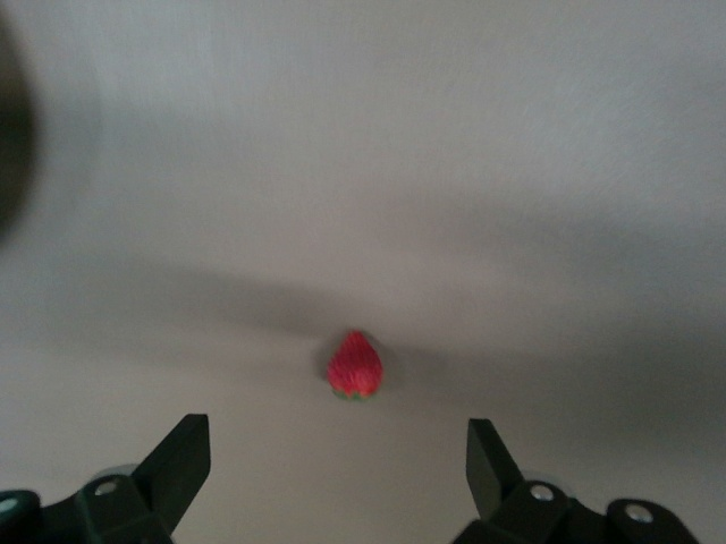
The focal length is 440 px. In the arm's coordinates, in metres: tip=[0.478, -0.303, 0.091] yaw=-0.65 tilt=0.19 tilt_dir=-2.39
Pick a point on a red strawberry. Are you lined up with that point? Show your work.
Red strawberry: pixel (354, 367)
Spot straight below the gripper: (353, 340)
Gap right in the picture ≈ 0.001 m
Gap up in the picture ≈ -0.012 m
Picture right, in the arm's axes = (cos(yaw), sin(yaw)) = (cos(-0.65), sin(-0.65)) = (0.796, -0.605)
Picture up, in the arm's axes = (-sin(yaw), cos(yaw)) = (0.605, 0.796)
Move = gap right * picture right + gap up * picture up = 0.001 * (0.796, -0.605) + (-0.012) * (0.605, 0.796) = (-0.006, -0.010) m
Goal = tip + move = (0.478, -0.303) + (-0.006, -0.010) = (0.472, -0.313) m
Length of the move = sqrt((-0.006)^2 + (-0.010)^2) = 0.012 m
Lined up (within 0.02 m)? 0.012 < 0.02, so yes
